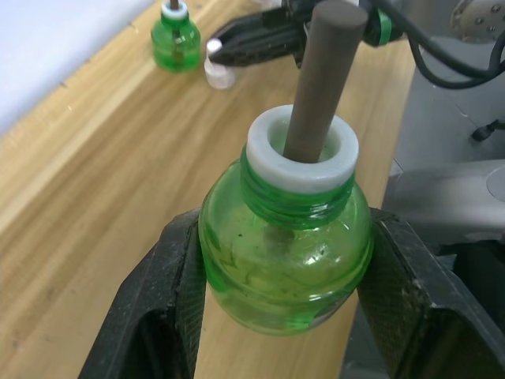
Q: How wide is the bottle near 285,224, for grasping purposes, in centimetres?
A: Approximately 4.1 centimetres.
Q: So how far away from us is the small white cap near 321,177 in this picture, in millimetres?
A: 58 millimetres or so.
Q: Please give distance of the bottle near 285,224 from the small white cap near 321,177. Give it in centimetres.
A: That's roughly 1.4 centimetres.
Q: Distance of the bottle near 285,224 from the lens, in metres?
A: Maybe 0.066 metres.
